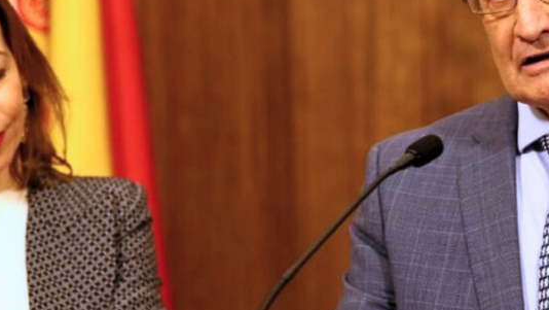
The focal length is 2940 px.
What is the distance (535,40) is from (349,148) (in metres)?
3.43

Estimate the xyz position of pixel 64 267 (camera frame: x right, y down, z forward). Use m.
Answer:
(-0.41, 0.22, 5.74)

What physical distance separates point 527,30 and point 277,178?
3570 mm

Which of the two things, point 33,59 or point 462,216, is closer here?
point 462,216

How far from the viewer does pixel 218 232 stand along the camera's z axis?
27.5 ft

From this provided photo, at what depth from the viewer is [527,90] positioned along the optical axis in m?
4.87

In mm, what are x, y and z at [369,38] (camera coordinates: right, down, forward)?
(264, -322, 8149)

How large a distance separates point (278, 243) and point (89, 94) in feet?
5.00

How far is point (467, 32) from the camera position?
8034 mm

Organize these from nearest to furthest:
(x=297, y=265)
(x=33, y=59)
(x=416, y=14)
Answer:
(x=297, y=265) < (x=33, y=59) < (x=416, y=14)

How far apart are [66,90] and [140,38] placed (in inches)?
49.4

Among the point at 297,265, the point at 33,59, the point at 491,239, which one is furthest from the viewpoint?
the point at 33,59

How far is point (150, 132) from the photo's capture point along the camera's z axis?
7841 mm

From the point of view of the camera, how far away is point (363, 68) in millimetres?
8182

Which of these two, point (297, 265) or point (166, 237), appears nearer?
point (297, 265)

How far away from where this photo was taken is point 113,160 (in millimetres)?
7108

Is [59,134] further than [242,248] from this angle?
No

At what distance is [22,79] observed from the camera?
593cm

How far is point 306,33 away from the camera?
822 centimetres

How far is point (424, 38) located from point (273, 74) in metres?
0.47

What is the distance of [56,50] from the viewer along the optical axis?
22.7 feet

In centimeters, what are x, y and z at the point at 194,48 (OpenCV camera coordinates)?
(-23, -30, 832)

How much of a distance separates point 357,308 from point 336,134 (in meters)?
3.19
